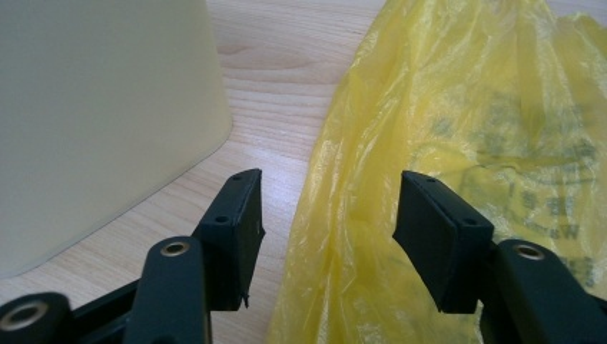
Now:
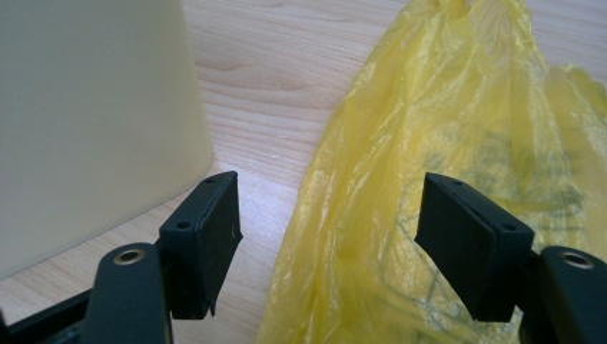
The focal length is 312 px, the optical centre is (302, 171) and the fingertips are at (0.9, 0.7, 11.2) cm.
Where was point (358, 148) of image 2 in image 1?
[365, 115]
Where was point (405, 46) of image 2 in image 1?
[407, 12]
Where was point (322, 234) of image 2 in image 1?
[334, 198]
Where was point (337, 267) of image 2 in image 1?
[350, 227]
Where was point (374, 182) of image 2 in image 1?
[382, 147]
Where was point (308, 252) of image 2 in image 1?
[322, 217]
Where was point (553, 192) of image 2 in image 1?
[565, 146]
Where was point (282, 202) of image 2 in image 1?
[294, 175]
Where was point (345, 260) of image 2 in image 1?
[358, 221]
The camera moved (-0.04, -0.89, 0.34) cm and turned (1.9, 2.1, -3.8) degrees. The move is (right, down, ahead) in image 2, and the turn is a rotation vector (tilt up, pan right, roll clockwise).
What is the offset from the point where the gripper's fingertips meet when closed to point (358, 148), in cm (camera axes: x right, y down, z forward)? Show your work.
In image 1: (365, 115)
Lens distortion: small
Corrected for the turn = (365, 115) rotated by (-1.9, -2.1, 3.8) degrees = (356, 130)
Disparity in y = 130 - 148 = -18 px
Pixels from centre = 130 - 171 = -41 px
Depth = (focal length × move down - pixels from centre × move ahead) / disparity = (312 × (-0.89) - (-41) × 0.34) / (-18) = (-277.68 - (-13.94)) / (-18) = -263.74 / (-18) = 14.7 cm
Right of the camera = (x - centre x) × depth / focal length = (358 - 302) × 14.7 / 312 = 2.6 cm
Down from the camera = (y - centre y) × depth / focal length = (148 - 171) × 14.7 / 312 = -1.1 cm
Offset = (right, down, depth) - fingertips = (2.6, -1.1, 14.7) - (0.9, 0.7, 11.2) = (1.7, -1.8, 3.5) cm
Would closing now pinch that exact spot? no
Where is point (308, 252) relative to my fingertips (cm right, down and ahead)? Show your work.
In image 1: (322, 217)
Lens distortion: small
Corrected for the turn = (322, 217) rotated by (-1.9, -2.1, 3.8) degrees = (307, 228)
Disparity in y = 228 - 252 = -24 px
Pixels from centre = 228 - 171 = 57 px
Depth = (focal length × move down - pixels from centre × move ahead) / disparity = (312 × (-0.89) - 57 × 0.34) / (-24) = (-277.68 - 19.38) / (-24) = -297.06 / (-24) = 12.4 cm
Right of the camera = (x - centre x) × depth / focal length = (308 - 302) × 12.4 / 312 = 0.2 cm
Down from the camera = (y - centre y) × depth / focal length = (252 - 171) × 12.4 / 312 = 3.2 cm
Offset = (right, down, depth) - fingertips = (0.2, 3.2, 12.4) - (0.9, 0.7, 11.2) = (-0.7, 2.5, 1.2) cm
Would closing now pinch that exact spot? no
